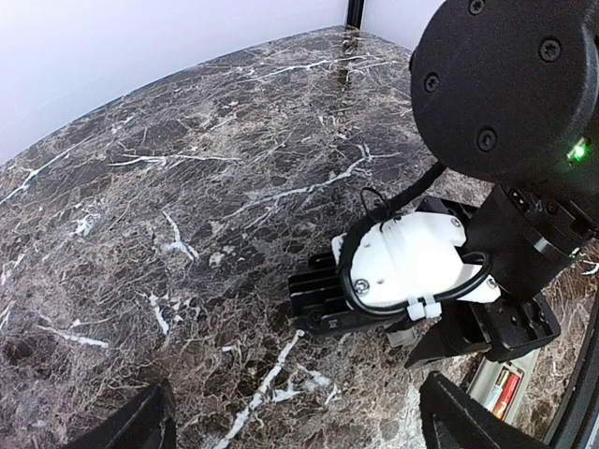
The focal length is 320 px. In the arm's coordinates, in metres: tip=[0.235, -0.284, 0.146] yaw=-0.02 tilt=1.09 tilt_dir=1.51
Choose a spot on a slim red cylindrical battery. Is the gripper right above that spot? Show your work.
Slim red cylindrical battery: pixel (506, 397)
Where the gripper would land: (286, 421)
Error right in the picture ~ 0.170 m
Error up in the picture ~ -0.006 m (measured in the arm's xy plane; from this camera angle, the point appears above the landing spot)
Picture right, in the arm's axes = (cos(yaw), sin(yaw)) = (cos(-0.02), sin(-0.02)) = (1.000, -0.020)
Picture up, in the arm's axes = (-sin(yaw), cos(yaw)) = (0.020, 1.000)
Move = error right * picture right + error up * picture up = 0.170 * (1.000, -0.020) + (-0.006) * (0.020, 1.000) = (0.170, -0.009) m
Target = tip + move = (0.235, -0.284) + (0.170, -0.009) = (0.405, -0.293) m
Length of the move = sqrt(0.170**2 + (-0.009)**2) = 0.170 m
Lined up (within 0.02 m)? 0.170 >= 0.02, so no
